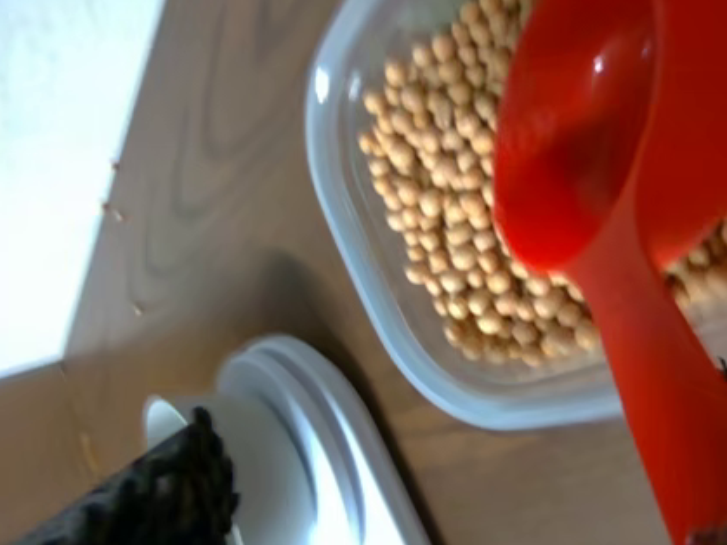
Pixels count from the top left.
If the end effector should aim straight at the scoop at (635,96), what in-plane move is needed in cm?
3.7 cm right and 5.2 cm up

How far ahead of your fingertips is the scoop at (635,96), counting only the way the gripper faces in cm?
about 4.3 cm

